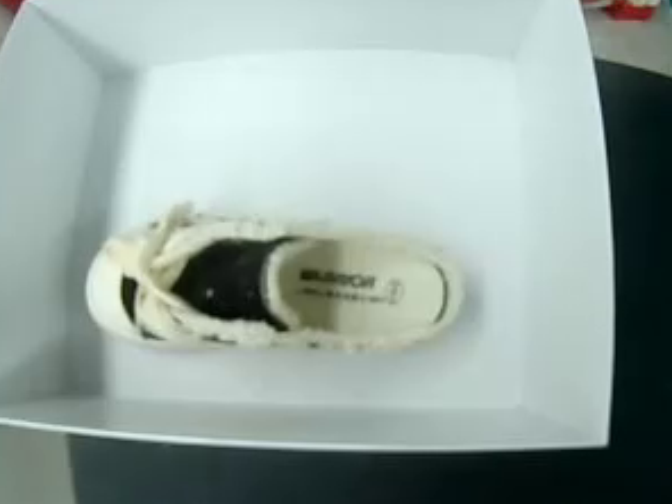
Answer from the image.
<question>Estimate depth: the spot at <105, 321>.
a. 19 inches
b. 13 inches
c. 8 inches</question>
<answer>b</answer>
<question>What is the distance between the spot at <105, 321> and the spot at <462, 94>, measured point to point?
a. 13 inches
b. 21 inches
c. 35 inches</question>
<answer>a</answer>
<question>How far from the spot at <371, 180> is the spot at <634, 153>?
a. 9 inches
b. 15 inches
c. 6 inches
d. 3 inches</question>
<answer>a</answer>
<question>Give me the depth of the spot at <462, 94>.
a. 8 inches
b. 27 inches
c. 15 inches</question>
<answer>c</answer>
